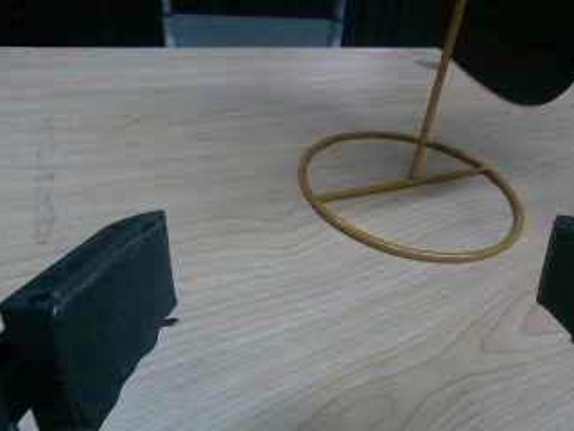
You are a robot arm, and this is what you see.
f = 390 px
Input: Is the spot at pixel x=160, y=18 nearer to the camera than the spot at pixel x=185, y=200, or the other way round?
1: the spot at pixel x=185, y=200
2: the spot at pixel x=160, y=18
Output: 1: the spot at pixel x=185, y=200
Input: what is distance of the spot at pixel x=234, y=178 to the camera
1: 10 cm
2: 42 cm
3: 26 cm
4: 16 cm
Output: 3: 26 cm
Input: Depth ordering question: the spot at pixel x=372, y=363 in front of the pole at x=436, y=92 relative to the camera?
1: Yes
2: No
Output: 1: Yes
